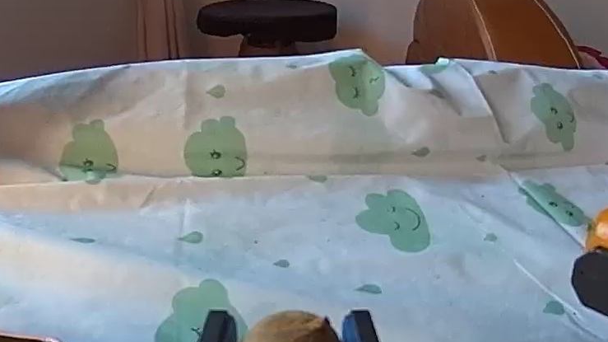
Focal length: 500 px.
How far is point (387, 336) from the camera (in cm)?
21.8
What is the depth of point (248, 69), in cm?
38.3
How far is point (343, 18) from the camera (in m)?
2.378
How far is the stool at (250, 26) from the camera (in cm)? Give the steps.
Real span ≈ 57.0 cm
Edge pixels: (198, 28), (336, 23)
Span in the image = √((336 - 198)² + (28 - 23)²) = 138 px
Depth = focal length · real span / span in the image = 500 · 57.0 / 138 = 206.5 cm
